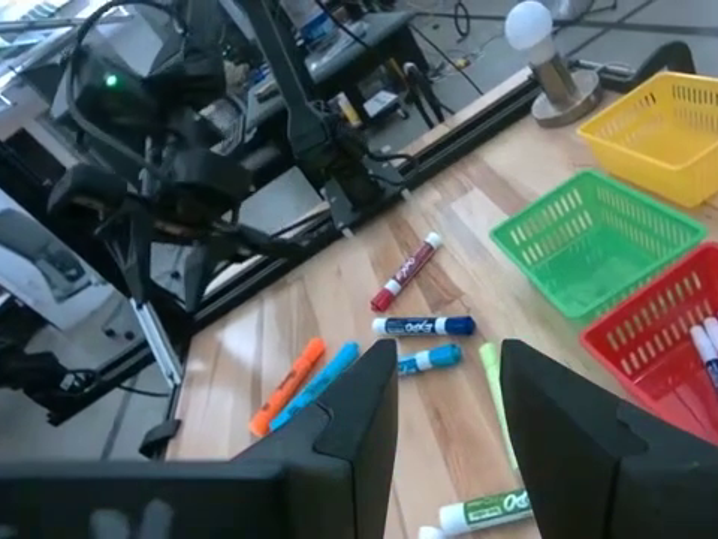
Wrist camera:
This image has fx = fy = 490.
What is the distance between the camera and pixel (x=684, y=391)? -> It's 29.7 centimetres away.
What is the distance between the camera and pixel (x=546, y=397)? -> It's 7.6 centimetres away.
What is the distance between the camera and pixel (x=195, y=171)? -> It's 42.9 centimetres away.
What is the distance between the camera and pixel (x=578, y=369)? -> It's 35.7 centimetres away.
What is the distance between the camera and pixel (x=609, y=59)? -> It's 264.3 centimetres away.
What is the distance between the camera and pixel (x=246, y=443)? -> It's 52.4 centimetres away.
